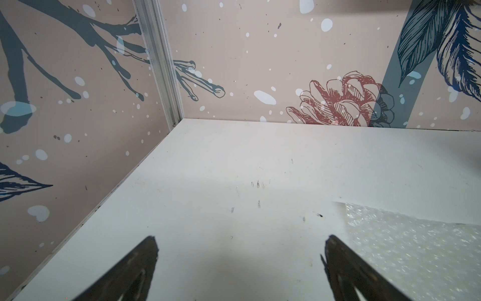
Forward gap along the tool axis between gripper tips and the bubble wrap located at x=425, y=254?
2.1 inches
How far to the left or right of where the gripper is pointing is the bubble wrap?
right: 8.1 inches
